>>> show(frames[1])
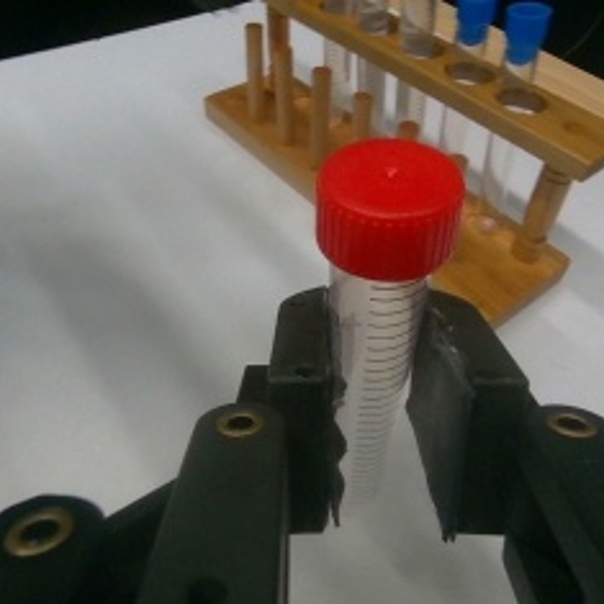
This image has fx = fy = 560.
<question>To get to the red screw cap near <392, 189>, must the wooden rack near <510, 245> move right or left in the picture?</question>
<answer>left</answer>
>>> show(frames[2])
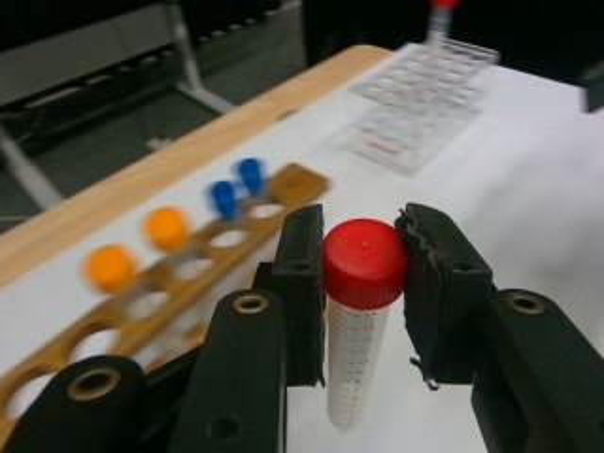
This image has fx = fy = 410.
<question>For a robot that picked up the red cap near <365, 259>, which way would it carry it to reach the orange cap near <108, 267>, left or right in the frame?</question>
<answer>left</answer>
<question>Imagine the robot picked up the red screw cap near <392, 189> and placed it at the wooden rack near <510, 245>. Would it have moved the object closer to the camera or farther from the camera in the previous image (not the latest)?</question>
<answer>farther</answer>
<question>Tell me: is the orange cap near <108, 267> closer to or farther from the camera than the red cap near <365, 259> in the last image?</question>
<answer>farther</answer>
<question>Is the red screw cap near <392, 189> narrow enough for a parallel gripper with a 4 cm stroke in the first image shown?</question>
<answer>yes</answer>
